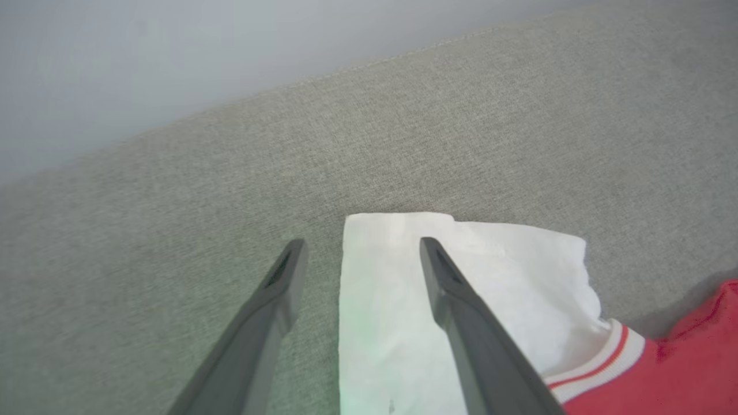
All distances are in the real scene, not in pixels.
The estimated distance from pixel [610, 294] to pixel [196, 355] is 25 cm.
Pixel [120, 324] lies at a distance from pixel [191, 271] of about 4 cm.
Of pixel [665, 317] and pixel [196, 355], the one nearer the lens is pixel [196, 355].
The distance between the lens and pixel [191, 271] is 16 cm.
The range from the camera to pixel [181, 234] is 17 cm.
